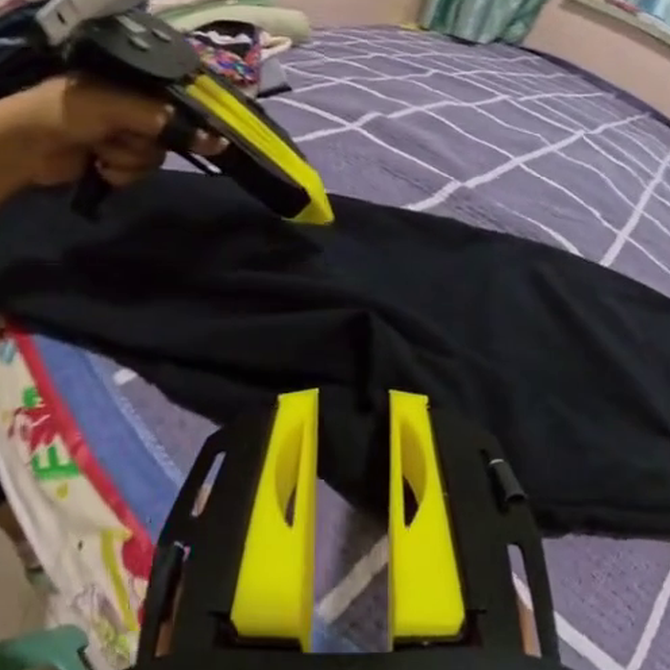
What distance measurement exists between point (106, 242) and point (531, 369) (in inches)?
15.19

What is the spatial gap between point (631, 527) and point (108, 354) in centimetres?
43.2

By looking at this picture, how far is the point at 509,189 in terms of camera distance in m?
0.490

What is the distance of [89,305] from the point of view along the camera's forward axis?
0.922ft

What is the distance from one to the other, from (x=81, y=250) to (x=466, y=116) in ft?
2.220

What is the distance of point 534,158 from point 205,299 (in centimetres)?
59.5

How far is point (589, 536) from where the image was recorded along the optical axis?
0.213 metres

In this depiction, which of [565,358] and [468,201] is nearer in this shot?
[565,358]

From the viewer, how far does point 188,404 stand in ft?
0.826

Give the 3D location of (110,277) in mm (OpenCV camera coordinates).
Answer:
(-191, -54, 296)

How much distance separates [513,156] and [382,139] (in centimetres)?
22.7

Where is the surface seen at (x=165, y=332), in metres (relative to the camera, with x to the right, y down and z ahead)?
(-0.125, -0.005, 0.269)

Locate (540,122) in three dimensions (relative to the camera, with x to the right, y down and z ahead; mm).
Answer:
(444, -500, 720)

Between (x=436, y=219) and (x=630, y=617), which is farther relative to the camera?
(x=436, y=219)

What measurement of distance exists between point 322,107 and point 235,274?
0.465m

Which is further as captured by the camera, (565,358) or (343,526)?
(565,358)

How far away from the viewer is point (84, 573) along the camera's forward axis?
7.54 inches

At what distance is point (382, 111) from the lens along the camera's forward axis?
2.001ft

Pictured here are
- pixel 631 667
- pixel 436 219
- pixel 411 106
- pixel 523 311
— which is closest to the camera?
pixel 631 667

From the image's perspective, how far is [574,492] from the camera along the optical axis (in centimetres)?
21.5

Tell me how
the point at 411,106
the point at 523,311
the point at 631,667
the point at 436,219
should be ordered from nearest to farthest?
the point at 631,667
the point at 523,311
the point at 436,219
the point at 411,106

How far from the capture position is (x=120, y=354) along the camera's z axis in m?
0.272

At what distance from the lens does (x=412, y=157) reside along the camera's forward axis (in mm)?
512
